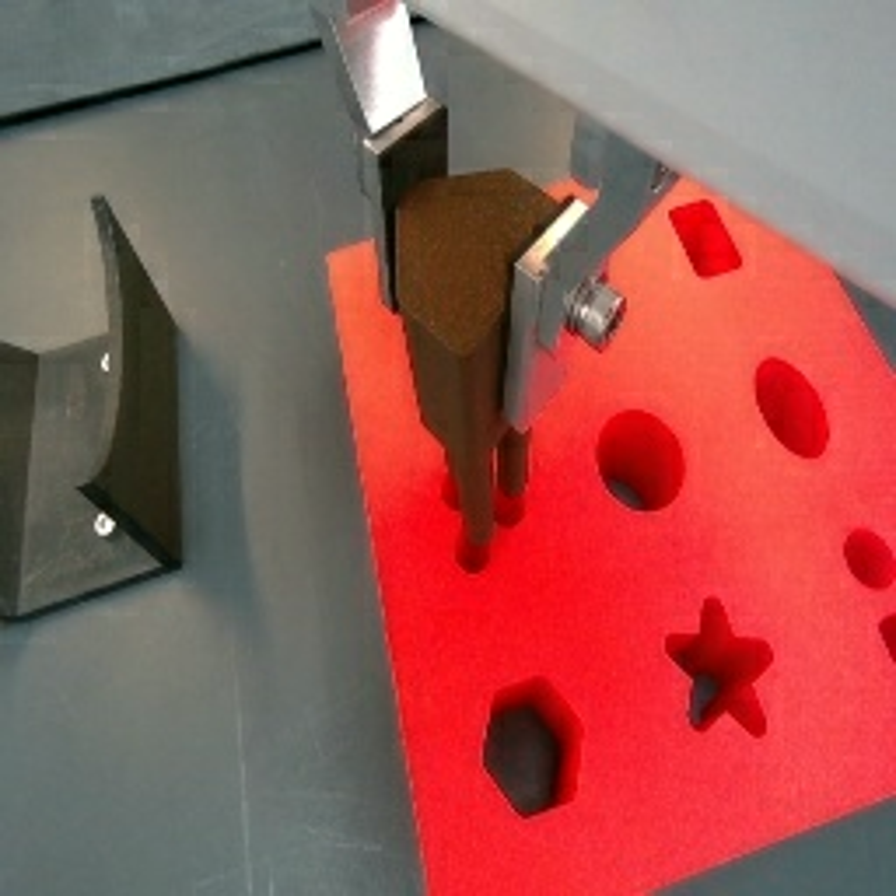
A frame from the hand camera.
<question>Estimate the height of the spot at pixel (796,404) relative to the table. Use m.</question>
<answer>0.039m.</answer>
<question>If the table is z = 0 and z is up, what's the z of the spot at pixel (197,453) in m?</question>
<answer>0.000m.</answer>
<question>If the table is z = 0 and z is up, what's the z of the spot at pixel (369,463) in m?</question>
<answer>0.050m.</answer>
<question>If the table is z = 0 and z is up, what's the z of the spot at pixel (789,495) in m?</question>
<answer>0.049m.</answer>
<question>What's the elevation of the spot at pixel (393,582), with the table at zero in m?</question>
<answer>0.050m.</answer>
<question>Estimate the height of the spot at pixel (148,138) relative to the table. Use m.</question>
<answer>0.000m.</answer>
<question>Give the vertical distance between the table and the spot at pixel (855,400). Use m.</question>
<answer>0.050m.</answer>
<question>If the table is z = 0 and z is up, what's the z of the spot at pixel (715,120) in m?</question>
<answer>0.208m.</answer>
